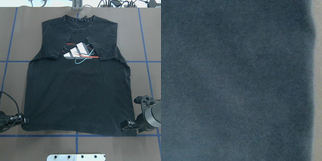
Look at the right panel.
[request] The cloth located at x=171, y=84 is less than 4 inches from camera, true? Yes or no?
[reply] no
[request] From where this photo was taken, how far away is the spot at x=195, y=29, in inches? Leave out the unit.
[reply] 5.2
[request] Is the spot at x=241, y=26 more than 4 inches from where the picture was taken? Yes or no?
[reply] yes
